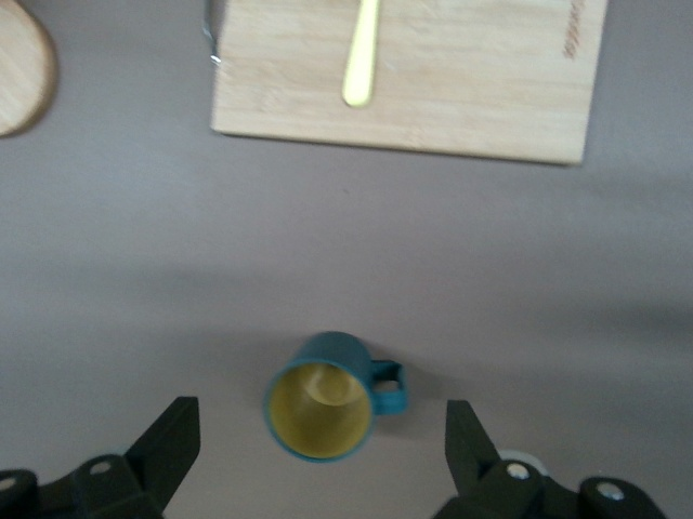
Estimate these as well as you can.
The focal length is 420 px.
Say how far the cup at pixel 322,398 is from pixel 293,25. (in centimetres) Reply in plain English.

Looks like 33.5 cm.

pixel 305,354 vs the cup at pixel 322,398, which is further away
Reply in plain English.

The cup at pixel 322,398 is farther.

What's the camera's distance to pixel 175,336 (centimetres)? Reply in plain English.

Around 42.1 cm.

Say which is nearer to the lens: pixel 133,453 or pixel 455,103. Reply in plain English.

Pixel 133,453 is nearer.

